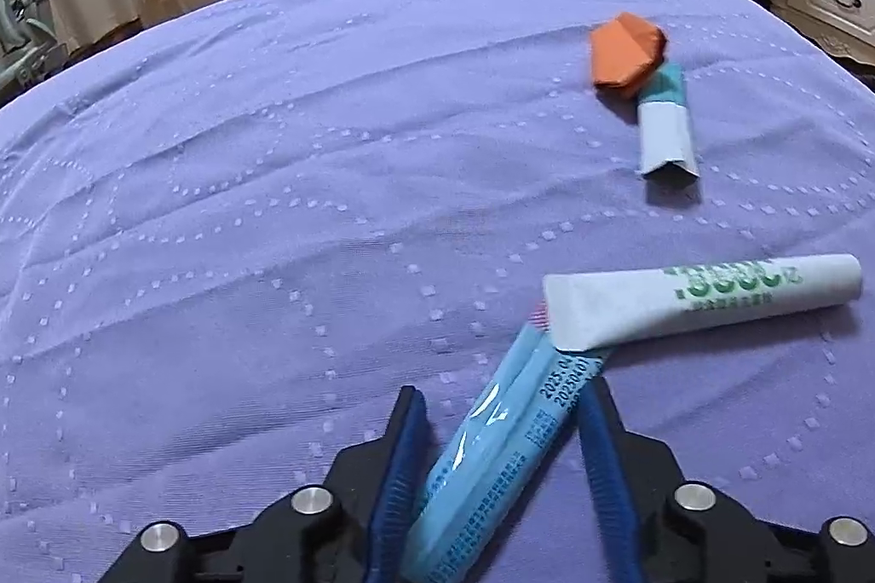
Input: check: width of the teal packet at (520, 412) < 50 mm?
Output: yes
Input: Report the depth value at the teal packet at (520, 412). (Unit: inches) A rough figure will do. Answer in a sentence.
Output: The distance from the camera to the teal packet at (520, 412) is 5 in.
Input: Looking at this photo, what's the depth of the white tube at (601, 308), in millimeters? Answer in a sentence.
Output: From where the picture was taken, the white tube at (601, 308) is about 131 mm away.
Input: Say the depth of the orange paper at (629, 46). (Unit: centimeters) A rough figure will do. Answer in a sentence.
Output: The z-distance from the camera to the orange paper at (629, 46) is 20 cm.
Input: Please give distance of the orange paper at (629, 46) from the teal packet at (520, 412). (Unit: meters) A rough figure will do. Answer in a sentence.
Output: As the crow flies, the orange paper at (629, 46) to the teal packet at (520, 412) is 0.16 m.
